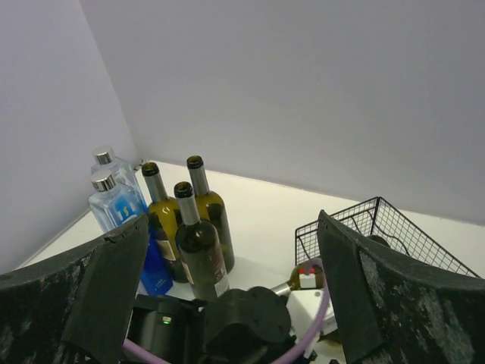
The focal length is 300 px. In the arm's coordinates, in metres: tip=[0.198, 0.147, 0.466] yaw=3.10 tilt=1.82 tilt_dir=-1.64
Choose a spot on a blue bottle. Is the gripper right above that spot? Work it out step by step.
Blue bottle: pixel (115, 205)
Spot straight below the gripper: below the picture
Offset right in the picture ≈ -0.217 m
Offset up in the picture ≈ 0.255 m
Picture right, in the arm's axes = (cos(yaw), sin(yaw)) = (cos(3.10), sin(3.10)) = (-0.999, 0.042)
Picture up, in the arm's axes = (-sin(yaw), cos(yaw)) = (-0.042, -0.999)
Move = offset right × picture right + offset up × picture up = -0.217 × (-0.999, 0.042) + 0.255 × (-0.042, -0.999) = (0.206, -0.264) m
Goal = tip + move = (0.198, 0.147) + (0.206, -0.264) = (0.404, -0.117) m
Distance to move = √(0.206² + (-0.264)²) = 0.335 m
Lined up (within 0.02 m)? 0.335 ≥ 0.02, so no
